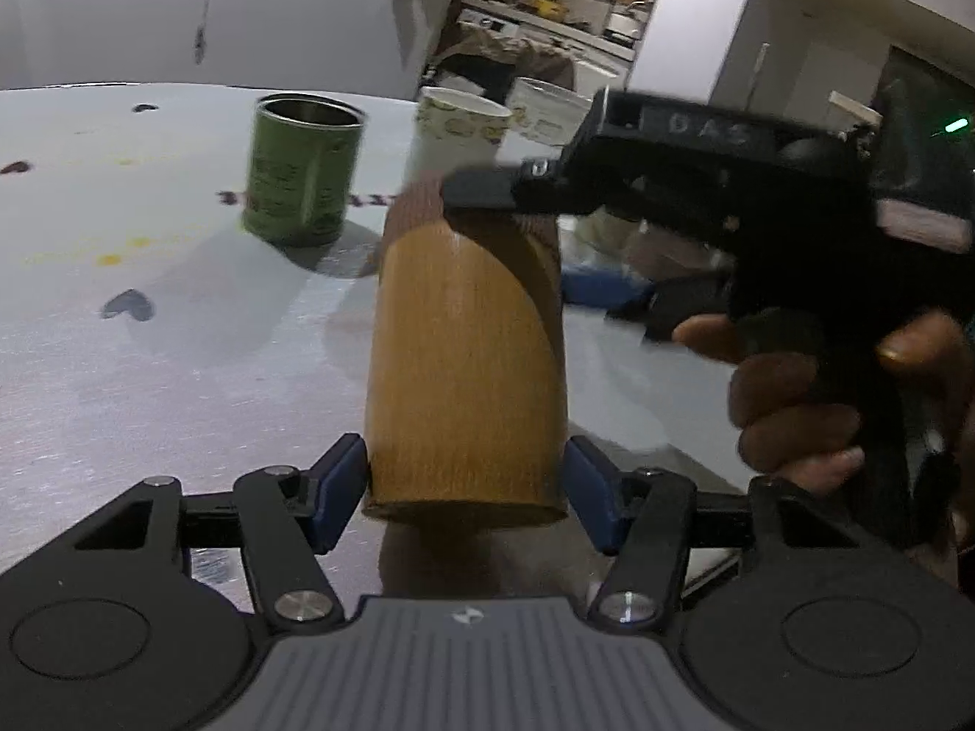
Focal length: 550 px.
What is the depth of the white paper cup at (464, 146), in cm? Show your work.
Physical span ≈ 5.9 cm
Endpoints: (412, 136), (498, 154)
Span in pixels = √((498 − 412)² + (154 − 136)²) = 88 px
Depth = focal length × physical span / span in pixels = 550 × 5.9 / 88 = 36.9 cm
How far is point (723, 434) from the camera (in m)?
0.30
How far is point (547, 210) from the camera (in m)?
0.17
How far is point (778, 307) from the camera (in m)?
0.15
